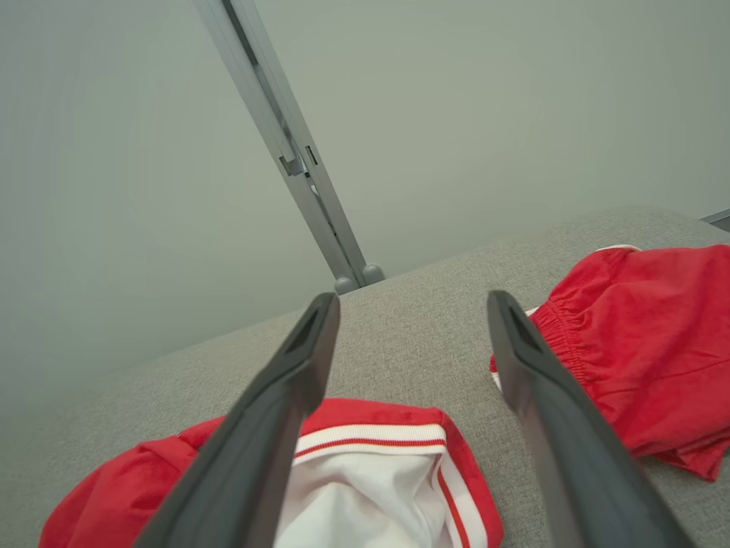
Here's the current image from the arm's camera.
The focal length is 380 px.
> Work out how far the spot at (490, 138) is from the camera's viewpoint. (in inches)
21.5 in
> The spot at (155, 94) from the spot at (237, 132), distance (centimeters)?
9.6 cm
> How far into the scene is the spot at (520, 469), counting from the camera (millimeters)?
205 mm
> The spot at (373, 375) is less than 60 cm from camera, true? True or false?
true
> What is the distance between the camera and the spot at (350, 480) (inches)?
6.5 in
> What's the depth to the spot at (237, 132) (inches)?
19.1 in
